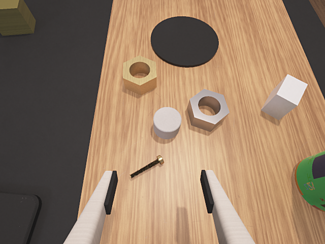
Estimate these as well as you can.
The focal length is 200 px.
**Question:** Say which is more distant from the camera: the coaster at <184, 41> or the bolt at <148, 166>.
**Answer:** The coaster.

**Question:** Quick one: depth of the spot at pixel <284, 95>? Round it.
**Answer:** 20 cm.

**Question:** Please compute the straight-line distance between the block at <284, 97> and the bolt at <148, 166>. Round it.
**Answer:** 16 cm.

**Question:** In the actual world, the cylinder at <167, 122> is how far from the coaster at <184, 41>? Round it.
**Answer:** 14 cm.

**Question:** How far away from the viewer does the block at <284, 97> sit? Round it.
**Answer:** 20 cm.

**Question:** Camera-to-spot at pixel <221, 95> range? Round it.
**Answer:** 22 cm.

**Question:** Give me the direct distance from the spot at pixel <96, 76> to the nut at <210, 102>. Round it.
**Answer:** 14 cm.

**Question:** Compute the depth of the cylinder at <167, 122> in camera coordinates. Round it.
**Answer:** 20 cm.

